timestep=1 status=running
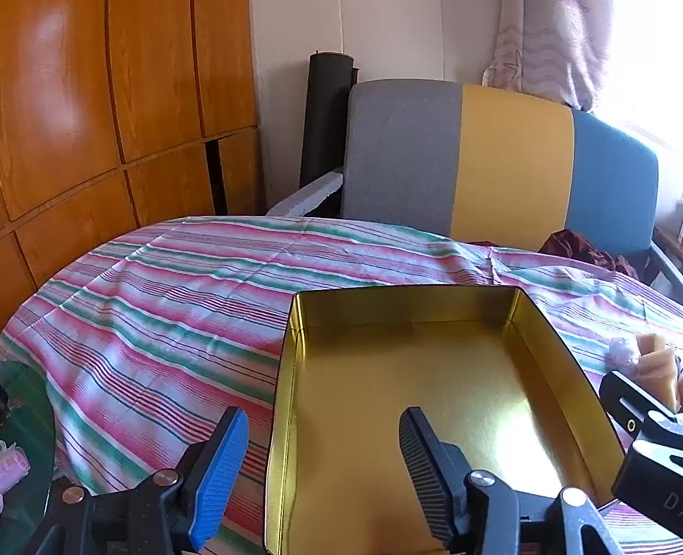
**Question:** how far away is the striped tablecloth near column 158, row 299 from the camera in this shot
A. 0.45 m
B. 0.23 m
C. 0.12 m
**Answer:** A. 0.45 m

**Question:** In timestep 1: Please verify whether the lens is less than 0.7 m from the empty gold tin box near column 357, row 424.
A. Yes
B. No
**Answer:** A. Yes

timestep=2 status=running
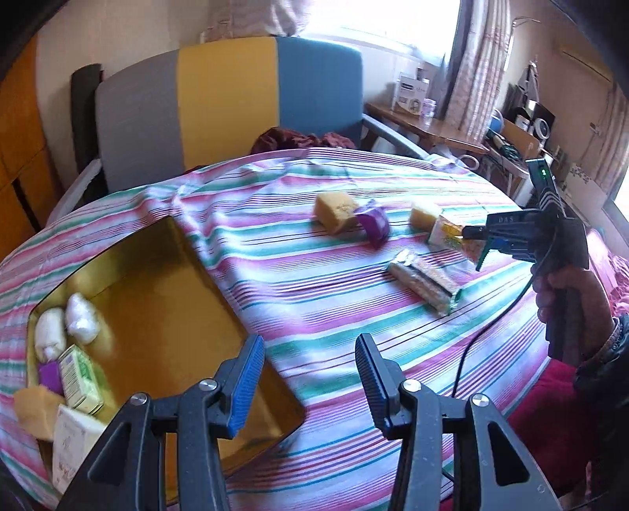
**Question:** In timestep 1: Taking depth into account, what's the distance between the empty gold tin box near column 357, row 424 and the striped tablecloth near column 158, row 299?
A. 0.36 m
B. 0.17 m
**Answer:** A. 0.36 m

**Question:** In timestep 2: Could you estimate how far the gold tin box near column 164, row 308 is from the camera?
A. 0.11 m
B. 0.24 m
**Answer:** B. 0.24 m

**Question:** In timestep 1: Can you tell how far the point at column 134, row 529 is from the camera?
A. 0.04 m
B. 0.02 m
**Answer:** A. 0.04 m

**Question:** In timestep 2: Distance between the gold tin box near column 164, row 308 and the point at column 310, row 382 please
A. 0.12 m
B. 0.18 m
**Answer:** B. 0.18 m

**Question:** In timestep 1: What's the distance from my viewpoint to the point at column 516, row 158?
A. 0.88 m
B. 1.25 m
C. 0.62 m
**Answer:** A. 0.88 m

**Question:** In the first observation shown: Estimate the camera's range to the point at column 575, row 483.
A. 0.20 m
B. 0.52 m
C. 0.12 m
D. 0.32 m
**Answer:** A. 0.20 m

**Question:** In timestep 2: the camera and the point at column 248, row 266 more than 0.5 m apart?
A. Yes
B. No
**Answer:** B. No

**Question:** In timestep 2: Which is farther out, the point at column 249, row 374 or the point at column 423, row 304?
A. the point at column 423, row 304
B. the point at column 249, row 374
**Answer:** A. the point at column 423, row 304

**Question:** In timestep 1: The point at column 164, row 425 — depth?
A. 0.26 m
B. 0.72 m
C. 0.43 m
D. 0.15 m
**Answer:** A. 0.26 m

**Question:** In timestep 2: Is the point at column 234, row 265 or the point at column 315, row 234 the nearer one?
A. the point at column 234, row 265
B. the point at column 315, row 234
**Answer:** A. the point at column 234, row 265

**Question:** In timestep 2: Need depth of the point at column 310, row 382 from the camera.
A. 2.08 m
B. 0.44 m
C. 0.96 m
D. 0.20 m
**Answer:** D. 0.20 m

